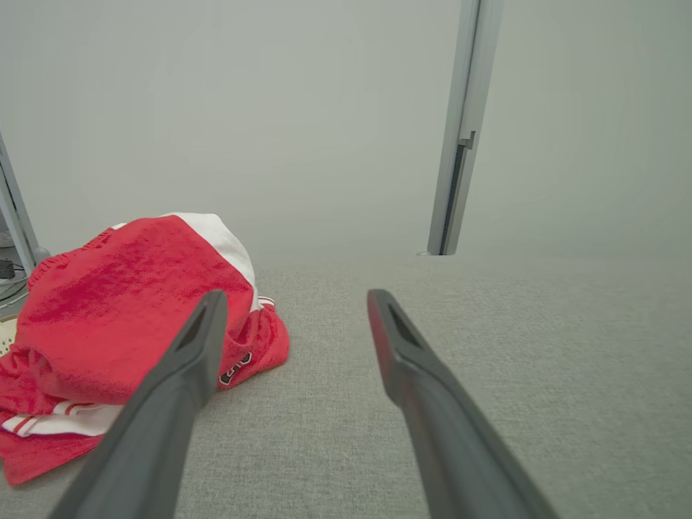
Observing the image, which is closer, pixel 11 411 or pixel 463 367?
pixel 11 411

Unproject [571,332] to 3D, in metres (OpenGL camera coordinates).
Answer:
(0.201, -0.066, -0.334)

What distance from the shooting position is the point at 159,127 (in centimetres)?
69.9

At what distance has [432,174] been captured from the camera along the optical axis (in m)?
0.771

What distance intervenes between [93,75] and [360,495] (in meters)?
0.847

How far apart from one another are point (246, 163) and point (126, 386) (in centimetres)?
62.1

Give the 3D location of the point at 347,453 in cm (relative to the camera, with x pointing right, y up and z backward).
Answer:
(0.1, -12.0, -21.5)

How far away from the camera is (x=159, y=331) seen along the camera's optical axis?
8.80 inches

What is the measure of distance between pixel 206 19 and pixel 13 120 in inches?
18.74

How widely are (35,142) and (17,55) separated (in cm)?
16.9

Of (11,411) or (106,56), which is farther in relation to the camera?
(106,56)

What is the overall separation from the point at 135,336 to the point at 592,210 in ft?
2.909

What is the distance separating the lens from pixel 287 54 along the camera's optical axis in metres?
0.664

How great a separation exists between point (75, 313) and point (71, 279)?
0.073ft

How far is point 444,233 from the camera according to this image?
832 mm

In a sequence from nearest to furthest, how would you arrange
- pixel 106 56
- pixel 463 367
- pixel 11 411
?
pixel 11 411 < pixel 463 367 < pixel 106 56

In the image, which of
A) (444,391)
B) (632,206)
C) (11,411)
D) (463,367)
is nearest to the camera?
(444,391)

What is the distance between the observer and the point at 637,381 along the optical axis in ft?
0.915

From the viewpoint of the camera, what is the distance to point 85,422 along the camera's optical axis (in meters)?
0.203

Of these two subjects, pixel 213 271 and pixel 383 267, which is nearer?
pixel 213 271

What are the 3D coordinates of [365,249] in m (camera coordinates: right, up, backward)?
(0.043, 0.022, -0.835)

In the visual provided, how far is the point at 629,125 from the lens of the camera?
72.5 cm

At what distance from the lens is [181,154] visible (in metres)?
0.724
